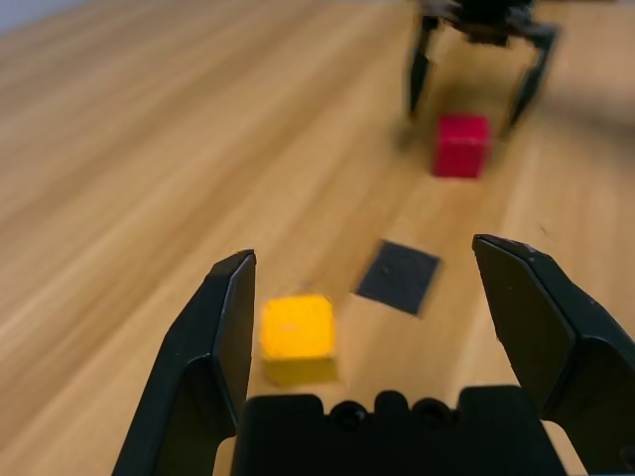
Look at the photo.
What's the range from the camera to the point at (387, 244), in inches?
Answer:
about 11.9 inches
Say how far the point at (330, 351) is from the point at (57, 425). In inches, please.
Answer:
about 6.6 inches
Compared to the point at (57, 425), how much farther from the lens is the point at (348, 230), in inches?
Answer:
about 3.7 inches
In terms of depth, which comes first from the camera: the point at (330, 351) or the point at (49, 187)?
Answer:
the point at (330, 351)
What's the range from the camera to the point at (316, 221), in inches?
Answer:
about 13.1 inches
